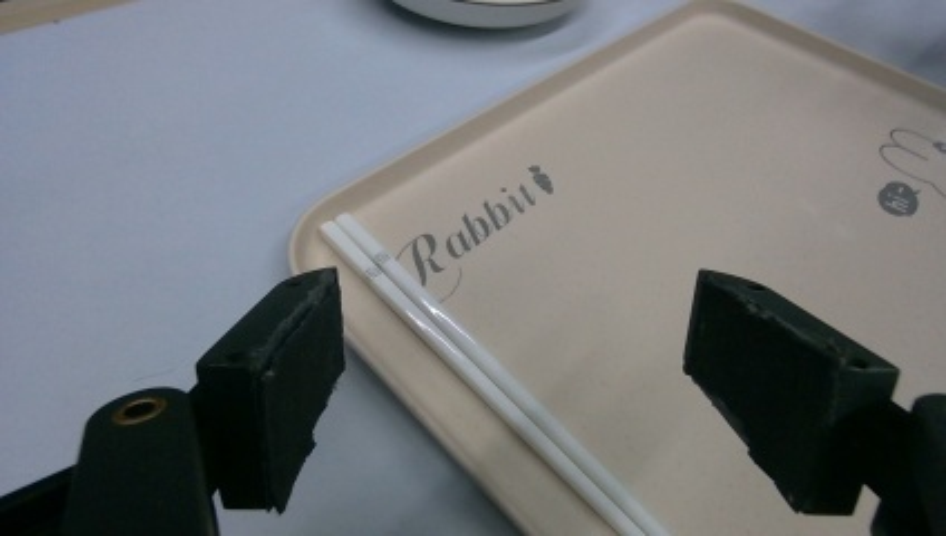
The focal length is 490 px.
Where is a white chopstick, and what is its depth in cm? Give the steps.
Position in the image: (402, 293)
Opposite edges: (479, 394), (504, 369)
Apparent size = √((504 − 479)² + (394 − 369)²) = 35 px
True size ≈ 1.4 cm
Distance from the camera = focal length × true size ÷ apparent size = 490 × 1.4 ÷ 35 = 19.6 cm
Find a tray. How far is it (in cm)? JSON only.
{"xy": [728, 150], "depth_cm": 27.3}
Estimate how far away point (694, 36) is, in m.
0.348
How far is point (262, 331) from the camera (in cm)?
7.1
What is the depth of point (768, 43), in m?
0.350
